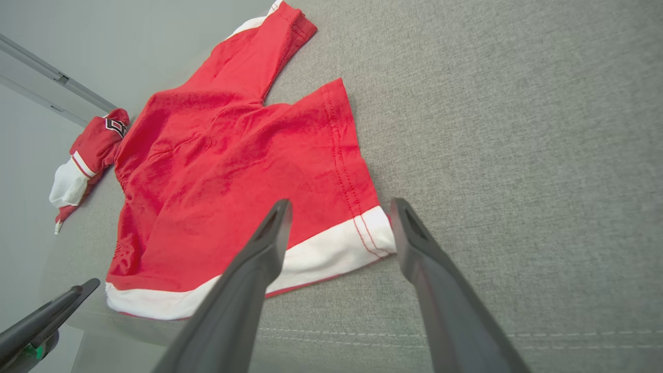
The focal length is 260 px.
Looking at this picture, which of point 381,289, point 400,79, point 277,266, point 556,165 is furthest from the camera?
point 400,79

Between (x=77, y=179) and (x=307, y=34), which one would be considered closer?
(x=307, y=34)

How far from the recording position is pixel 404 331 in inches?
5.46

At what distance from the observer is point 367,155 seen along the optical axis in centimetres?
16.9

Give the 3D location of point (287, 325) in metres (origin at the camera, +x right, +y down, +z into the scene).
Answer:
(-0.030, 0.097, 0.174)

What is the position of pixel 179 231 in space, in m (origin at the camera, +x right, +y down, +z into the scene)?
(-0.140, 0.044, 0.234)

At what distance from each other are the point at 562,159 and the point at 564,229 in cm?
3.3

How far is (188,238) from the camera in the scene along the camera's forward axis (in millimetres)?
228

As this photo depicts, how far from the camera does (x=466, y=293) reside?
64 millimetres

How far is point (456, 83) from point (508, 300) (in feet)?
0.40

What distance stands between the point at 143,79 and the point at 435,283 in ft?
3.76

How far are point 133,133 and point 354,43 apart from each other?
0.881 ft

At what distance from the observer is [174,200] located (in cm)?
24.6

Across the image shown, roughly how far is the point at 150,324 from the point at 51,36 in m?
1.02

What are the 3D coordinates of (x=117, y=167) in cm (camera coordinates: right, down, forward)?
(-25.8, -2.0, 30.0)

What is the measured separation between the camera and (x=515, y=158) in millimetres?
127

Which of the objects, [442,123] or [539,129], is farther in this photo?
[442,123]

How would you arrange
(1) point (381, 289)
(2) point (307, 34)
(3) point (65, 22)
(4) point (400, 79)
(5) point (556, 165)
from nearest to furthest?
(5) point (556, 165) < (1) point (381, 289) < (4) point (400, 79) < (2) point (307, 34) < (3) point (65, 22)

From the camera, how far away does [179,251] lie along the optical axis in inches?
8.99

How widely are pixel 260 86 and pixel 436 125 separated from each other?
0.17 m

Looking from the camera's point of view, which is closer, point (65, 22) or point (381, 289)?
point (381, 289)

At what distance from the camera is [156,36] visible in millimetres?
744

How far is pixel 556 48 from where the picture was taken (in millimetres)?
134
